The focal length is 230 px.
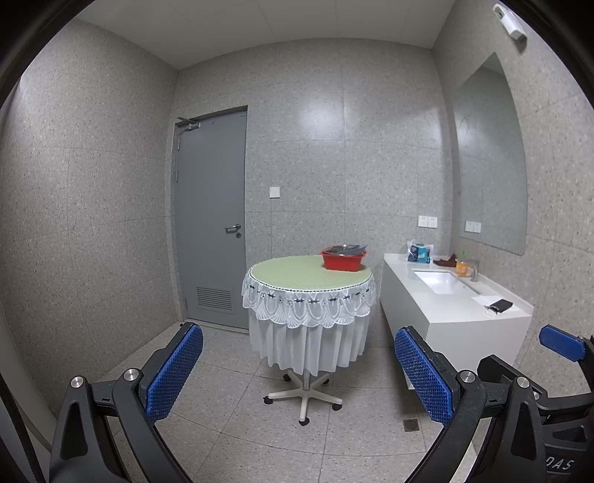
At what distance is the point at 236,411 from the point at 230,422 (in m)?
0.093

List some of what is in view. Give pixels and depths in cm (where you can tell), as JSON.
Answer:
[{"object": "red basin", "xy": [343, 260], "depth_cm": 105.5}, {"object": "round table", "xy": [297, 275]}]

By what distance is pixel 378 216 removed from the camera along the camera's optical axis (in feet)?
5.515

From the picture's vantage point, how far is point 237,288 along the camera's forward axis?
6.806 feet

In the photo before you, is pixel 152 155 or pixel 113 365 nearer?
pixel 113 365

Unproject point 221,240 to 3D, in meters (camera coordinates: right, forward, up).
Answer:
(-0.679, 2.001, 0.175)

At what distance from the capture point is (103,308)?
4.279ft

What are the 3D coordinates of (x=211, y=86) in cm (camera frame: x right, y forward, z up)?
(-84.1, 169.2, 169.1)

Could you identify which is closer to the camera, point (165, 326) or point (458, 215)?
point (458, 215)

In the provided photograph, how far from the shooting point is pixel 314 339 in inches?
33.76

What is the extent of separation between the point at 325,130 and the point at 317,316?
4.734 ft

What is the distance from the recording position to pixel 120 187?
1429mm

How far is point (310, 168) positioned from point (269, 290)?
1195 millimetres

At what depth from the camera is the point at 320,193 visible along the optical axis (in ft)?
5.688

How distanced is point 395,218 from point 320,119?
979 mm

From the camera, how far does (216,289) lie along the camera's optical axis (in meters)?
2.129

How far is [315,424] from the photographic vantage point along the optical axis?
103.5 cm

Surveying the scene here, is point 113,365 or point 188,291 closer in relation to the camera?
point 113,365
